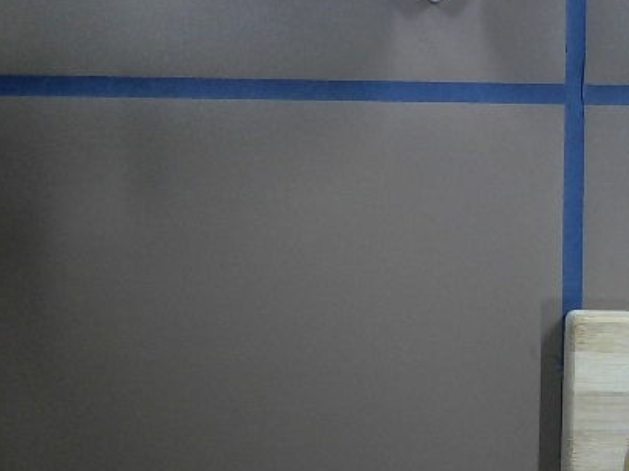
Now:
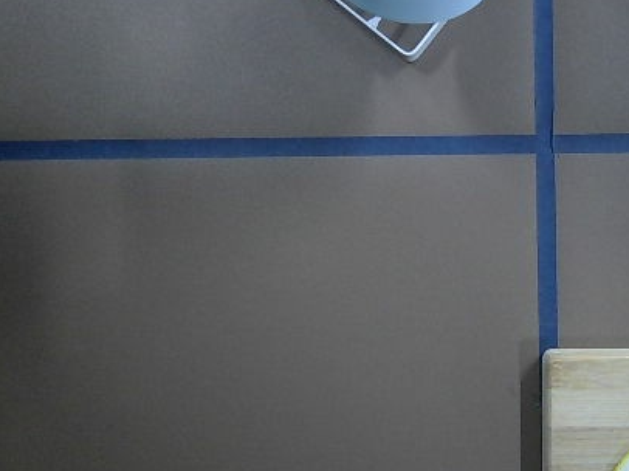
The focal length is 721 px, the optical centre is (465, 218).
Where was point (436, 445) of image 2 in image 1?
[451, 407]
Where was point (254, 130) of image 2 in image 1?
[267, 71]
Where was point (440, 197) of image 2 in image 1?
[463, 148]
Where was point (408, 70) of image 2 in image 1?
[431, 11]
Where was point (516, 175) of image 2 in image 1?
[544, 127]
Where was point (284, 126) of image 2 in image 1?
[298, 67]
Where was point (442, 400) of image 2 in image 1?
[459, 361]
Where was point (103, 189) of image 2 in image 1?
[104, 130]
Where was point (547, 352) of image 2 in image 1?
[571, 313]
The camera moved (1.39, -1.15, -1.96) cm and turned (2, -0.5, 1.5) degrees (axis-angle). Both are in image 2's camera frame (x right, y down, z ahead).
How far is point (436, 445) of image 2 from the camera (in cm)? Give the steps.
In image 1: (451, 407)
Lens distortion: small
Corrected for the turn = (451, 407) rotated by (-2, 0.5, -1.5) degrees = (463, 434)
Disparity in x = 463 - 436 = 27 px
Pixels from centre = 463 - 465 = -2 px
Depth = (focal length * move right - pixels from centre * move ahead) / disparity = (721 * 1.39 - (-2) * (-1.96)) / 27 = (1002.19 - 3.92) / 27 = 998.27 / 27 = 37.0 cm
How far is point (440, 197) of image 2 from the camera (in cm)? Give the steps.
In image 1: (463, 148)
Lens distortion: small
Corrected for the turn = (463, 148) rotated by (-2, 0.5, -1.5) degrees = (468, 173)
Disparity in x = 468 - 440 = 28 px
Pixels from centre = 468 - 465 = 3 px
Depth = (focal length * move right - pixels from centre * move ahead) / disparity = (721 * 1.39 - 3 * (-1.96)) / 28 = (1002.19 - (-5.88)) / 28 = 1008.07 / 28 = 36.0 cm
